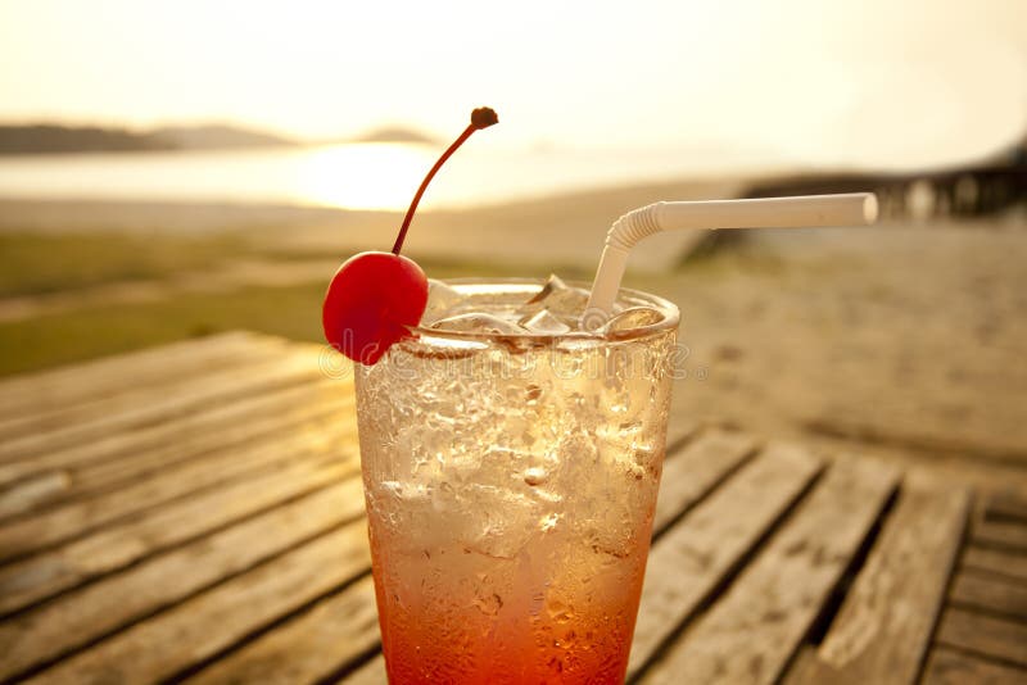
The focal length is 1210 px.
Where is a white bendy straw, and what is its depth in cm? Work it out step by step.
Pixel: (715, 218)
Edges: (600, 262), (869, 193)
Size in pixels = √((869 - 600)² + (262 - 193)²) = 278 px
Real size ≈ 6.8 cm
Depth = focal length · real size / size in pixels = 1210 · 6.8 / 278 = 29.6 cm
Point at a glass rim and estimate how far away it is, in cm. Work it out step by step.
Pixel: (550, 339)
Edges: (408, 329), (678, 318)
Size in pixels = √((678 - 408)² + (329 - 318)²) = 270 px
Real size ≈ 6.6 cm
Depth = focal length · real size / size in pixels = 1210 · 6.6 / 270 = 29.6 cm
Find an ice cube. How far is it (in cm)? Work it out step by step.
Pixel: (476, 325)
Edges: (431, 323), (523, 329)
Size in pixels = √((523 - 431)² + (329 - 323)²) = 92 px
Real size ≈ 2.3 cm
Depth = focal length · real size / size in pixels = 1210 · 2.3 / 92 = 30.2 cm
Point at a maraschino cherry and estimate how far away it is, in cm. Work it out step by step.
Pixel: (385, 284)
Edges: (344, 353), (483, 107)
Size in pixels = √((483 - 344)² + (353 - 107)²) = 283 px
Real size ≈ 6.9 cm
Depth = focal length · real size / size in pixels = 1210 · 6.9 / 283 = 29.5 cm
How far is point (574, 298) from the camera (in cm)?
33.7
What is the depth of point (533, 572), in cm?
30.0
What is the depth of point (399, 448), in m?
0.30
